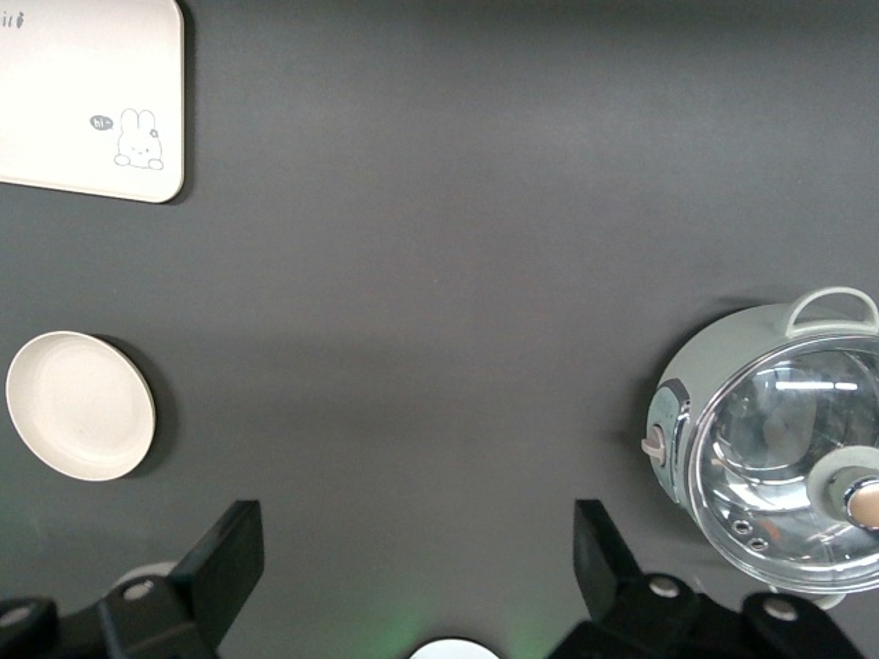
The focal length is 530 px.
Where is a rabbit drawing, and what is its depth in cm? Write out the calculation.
Location: (139, 140)
Edges: (138, 166), (144, 110)
Apparent size = √((144 - 138)² + (166 - 110)²) = 56 px
True size ≈ 6.1 cm
Distance from the camera = focal length × true size / apparent size = 530 × 6.1 / 56 = 57.7 cm
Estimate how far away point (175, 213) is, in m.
0.608
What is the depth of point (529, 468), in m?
0.627
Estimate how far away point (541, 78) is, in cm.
52.5
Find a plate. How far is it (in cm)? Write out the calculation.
Location: (77, 398)
Edges: (22, 348), (138, 463)
Apparent size = √((138 - 22)² + (463 - 348)²) = 163 px
True size ≈ 20.3 cm
Distance from the camera = focal length × true size / apparent size = 530 × 20.3 / 163 = 66.0 cm
